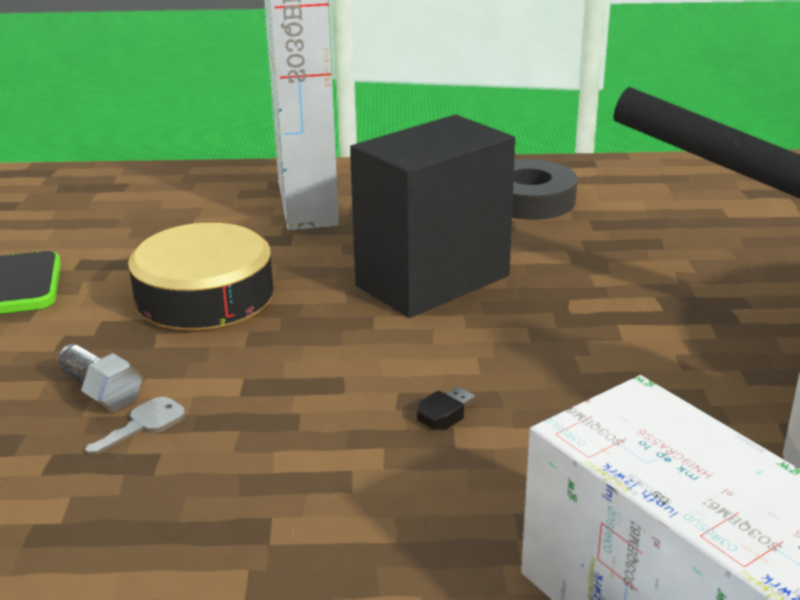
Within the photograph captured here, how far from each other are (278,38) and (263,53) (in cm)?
353.7

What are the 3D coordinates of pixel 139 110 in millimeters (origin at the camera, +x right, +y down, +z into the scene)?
(-883, -642, 3490)

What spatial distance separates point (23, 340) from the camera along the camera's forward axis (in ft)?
1.973

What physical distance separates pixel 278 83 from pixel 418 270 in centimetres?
16.8

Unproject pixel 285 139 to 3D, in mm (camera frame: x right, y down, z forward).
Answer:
(-77, -108, 693)

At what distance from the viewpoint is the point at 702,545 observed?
33.6 cm

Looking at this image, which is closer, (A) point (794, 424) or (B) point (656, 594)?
(B) point (656, 594)

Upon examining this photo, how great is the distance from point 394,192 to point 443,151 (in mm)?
38

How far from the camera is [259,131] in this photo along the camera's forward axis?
10.808ft

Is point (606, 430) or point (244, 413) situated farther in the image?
point (244, 413)

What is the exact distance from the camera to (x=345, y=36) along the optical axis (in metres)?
1.578

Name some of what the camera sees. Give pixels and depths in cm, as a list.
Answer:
- box (432, 212): 59.5 cm
- plug (444, 408): 52.0 cm

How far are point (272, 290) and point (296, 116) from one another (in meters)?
0.128

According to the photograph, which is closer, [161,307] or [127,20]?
[161,307]

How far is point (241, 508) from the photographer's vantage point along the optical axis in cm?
47.0

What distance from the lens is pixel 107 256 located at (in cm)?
69.5

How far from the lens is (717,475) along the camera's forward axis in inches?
14.45

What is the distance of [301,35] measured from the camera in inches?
26.04
